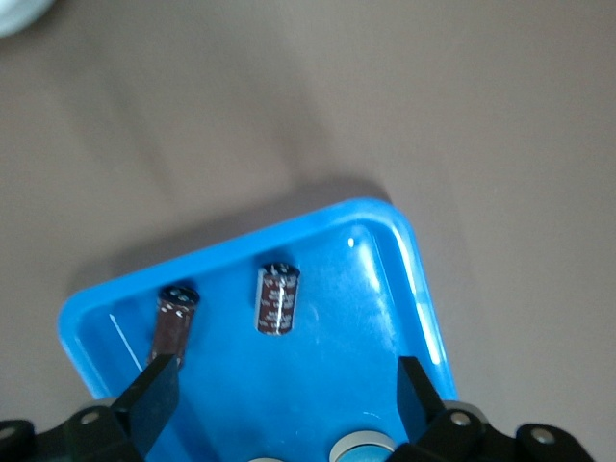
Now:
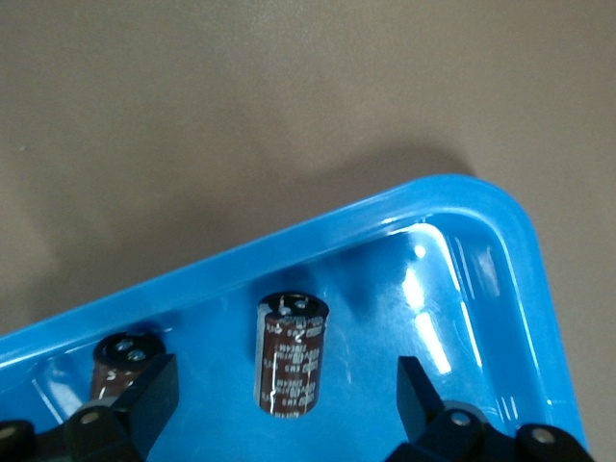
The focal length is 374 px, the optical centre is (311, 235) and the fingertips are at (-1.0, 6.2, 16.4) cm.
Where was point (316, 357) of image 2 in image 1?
[291, 300]
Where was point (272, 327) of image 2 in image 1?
[267, 281]
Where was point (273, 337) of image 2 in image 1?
[268, 286]
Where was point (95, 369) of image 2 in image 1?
[160, 302]
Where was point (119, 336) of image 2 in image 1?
[170, 287]
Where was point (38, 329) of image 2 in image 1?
[116, 283]
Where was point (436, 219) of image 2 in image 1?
[365, 222]
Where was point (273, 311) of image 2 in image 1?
[268, 272]
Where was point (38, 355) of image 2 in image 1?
[115, 299]
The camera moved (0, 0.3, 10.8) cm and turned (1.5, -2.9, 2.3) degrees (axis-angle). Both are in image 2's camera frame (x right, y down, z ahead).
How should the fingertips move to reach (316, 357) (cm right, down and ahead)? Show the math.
Match in image 1: (291, 300)
Lens distortion: small
Corrected for the turn = (291, 300) rotated by (-1.5, 2.9, -2.3) degrees = (313, 310)
Parallax in y = 310 - 357 = -47 px
Pixels from centre = 310 - 235 = 75 px
Depth = (focal length * move down - pixels from centre * move ahead) / parallax = (374 * 0.3 - 75 * 10.8) / (-47) = (112.2 - 810) / (-47) = -697.8 / (-47) = 14.8 cm
Right of the camera = (x - centre x) * depth / focal length = (316 - 311) * 14.8 / 374 = 0.2 cm
Down from the camera = (y - centre y) * depth / focal length = (357 - 235) * 14.8 / 374 = 4.8 cm
From the fingertips = (right, down, depth) - fingertips = (0.2, 4.8, 14.8) - (-1.0, 6.2, 16.4) = (1.2, -1.4, -1.6) cm
Would closing now pinch that exact spot? maybe
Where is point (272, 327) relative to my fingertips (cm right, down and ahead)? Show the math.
Match in image 1: (267, 281)
Lens distortion: small
Corrected for the turn = (267, 281) rotated by (-1.5, 2.9, -2.3) degrees = (288, 292)
Parallax in y = 292 - 327 = -35 px
Pixels from centre = 292 - 235 = 57 px
Depth = (focal length * move down - pixels from centre * move ahead) / parallax = (374 * 0.3 - 57 * 10.8) / (-35) = (112.2 - 615.6) / (-35) = -503.4 / (-35) = 14.4 cm
Right of the camera = (x - centre x) * depth / focal length = (272 - 311) * 14.4 / 374 = -1.5 cm
Down from the camera = (y - centre y) * depth / focal length = (327 - 235) * 14.4 / 374 = 3.5 cm
From the fingertips = (right, down, depth) - fingertips = (-1.5, 3.5, 14.4) - (-1.0, 6.2, 16.4) = (-0.5, -2.7, -2.0) cm
Would closing now pinch that exact spot? no
